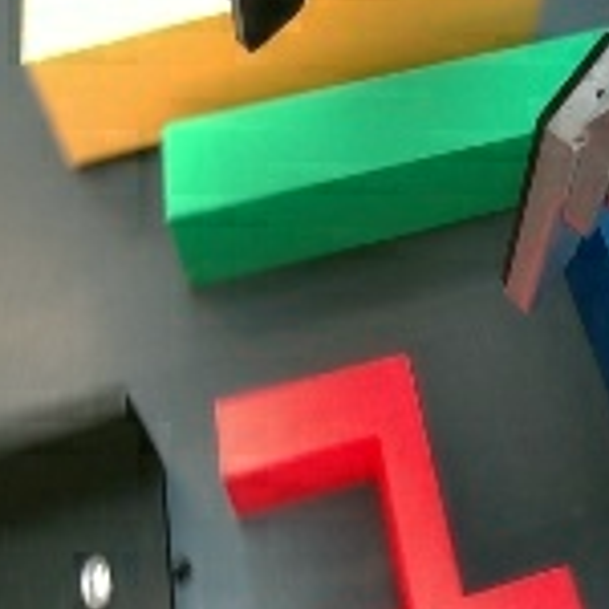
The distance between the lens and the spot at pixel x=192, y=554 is 0.228m.
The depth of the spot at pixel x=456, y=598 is 0.186m.
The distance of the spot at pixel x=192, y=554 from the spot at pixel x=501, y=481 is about 0.112m.
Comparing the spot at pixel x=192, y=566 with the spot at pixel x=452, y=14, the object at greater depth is the spot at pixel x=452, y=14.
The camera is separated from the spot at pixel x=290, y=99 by 0.260m.
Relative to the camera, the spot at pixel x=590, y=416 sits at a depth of 0.235m.
